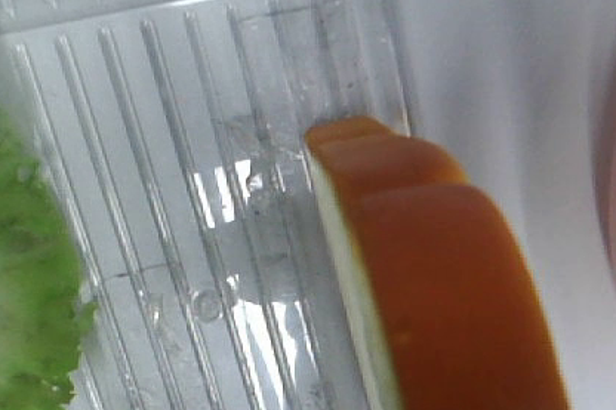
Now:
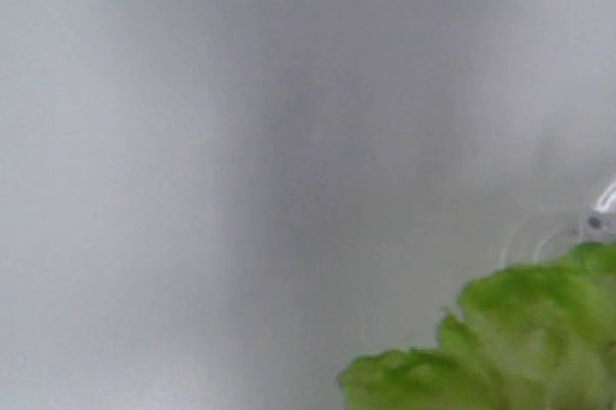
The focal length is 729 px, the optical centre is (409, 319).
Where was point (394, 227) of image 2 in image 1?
out of view
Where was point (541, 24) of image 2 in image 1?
out of view
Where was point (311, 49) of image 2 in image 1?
out of view
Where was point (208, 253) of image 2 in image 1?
out of view
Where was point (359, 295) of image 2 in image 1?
out of view
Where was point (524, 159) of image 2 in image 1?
out of view
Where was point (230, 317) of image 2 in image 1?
out of view
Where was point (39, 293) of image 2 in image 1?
out of view
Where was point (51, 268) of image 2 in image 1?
out of view
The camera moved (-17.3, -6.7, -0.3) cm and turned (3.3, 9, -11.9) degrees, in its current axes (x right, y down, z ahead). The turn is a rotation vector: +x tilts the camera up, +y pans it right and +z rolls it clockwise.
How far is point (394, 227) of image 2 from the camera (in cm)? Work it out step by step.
Same point in image 1: out of view, so can't triangulate
Estimated depth ≈ 16.2 cm
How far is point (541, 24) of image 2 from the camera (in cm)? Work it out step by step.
Same point in image 1: out of view, so can't triangulate
Estimated depth ≈ 15.8 cm
